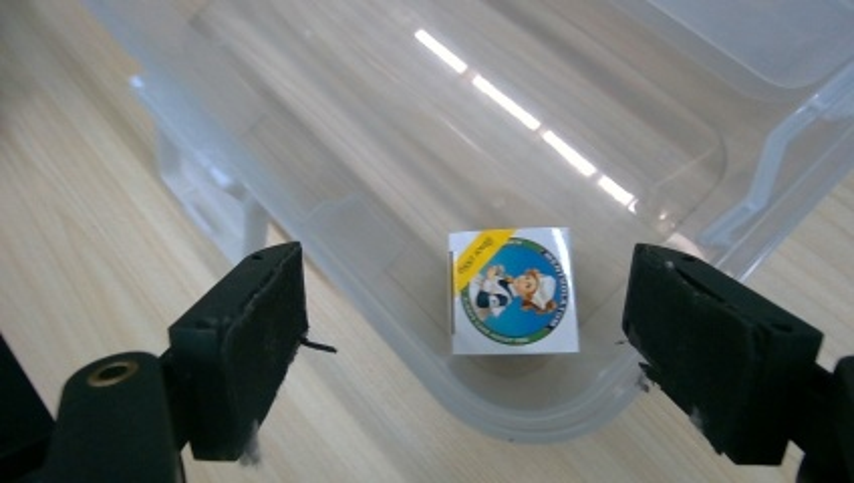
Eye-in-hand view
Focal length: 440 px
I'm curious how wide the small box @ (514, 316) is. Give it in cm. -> Looks like 4.2 cm.
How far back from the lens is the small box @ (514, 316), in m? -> 0.155 m from the camera.
